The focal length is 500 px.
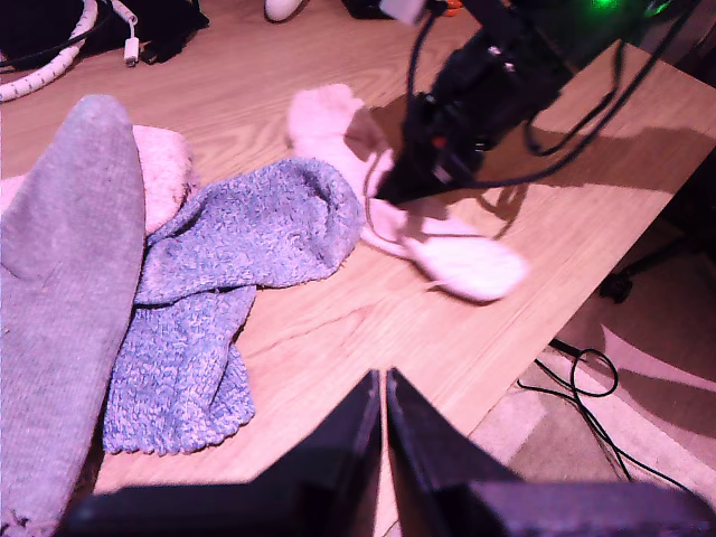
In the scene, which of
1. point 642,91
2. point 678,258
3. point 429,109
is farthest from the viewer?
point 678,258

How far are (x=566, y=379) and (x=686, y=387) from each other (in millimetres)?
328

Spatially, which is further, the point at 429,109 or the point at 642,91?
the point at 642,91

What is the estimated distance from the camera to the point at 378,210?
0.381 m

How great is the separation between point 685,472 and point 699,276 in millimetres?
679

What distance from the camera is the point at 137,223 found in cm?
28.3

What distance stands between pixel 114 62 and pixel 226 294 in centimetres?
28.3

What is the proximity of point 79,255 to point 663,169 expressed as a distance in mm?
498

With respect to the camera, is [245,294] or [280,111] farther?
[280,111]

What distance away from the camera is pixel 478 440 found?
1.107 m

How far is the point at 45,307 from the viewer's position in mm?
262

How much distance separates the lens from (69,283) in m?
0.271

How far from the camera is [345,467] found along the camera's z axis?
0.084 metres

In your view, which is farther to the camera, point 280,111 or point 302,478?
point 280,111

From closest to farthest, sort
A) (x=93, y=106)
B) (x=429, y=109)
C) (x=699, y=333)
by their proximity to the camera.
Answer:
1. (x=93, y=106)
2. (x=429, y=109)
3. (x=699, y=333)

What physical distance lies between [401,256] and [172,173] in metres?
0.160

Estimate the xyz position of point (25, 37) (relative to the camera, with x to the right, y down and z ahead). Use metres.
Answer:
(-0.291, -0.203, 0.430)

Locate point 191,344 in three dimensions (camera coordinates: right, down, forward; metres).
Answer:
(-0.092, 0.037, 0.268)

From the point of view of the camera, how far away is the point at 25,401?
219 millimetres

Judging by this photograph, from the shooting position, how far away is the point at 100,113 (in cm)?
27.0

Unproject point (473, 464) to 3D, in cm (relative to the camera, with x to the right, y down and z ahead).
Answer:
(1.8, 3.1, 8.3)

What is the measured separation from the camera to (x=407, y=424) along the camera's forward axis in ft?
0.323

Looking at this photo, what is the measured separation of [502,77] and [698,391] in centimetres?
132.6
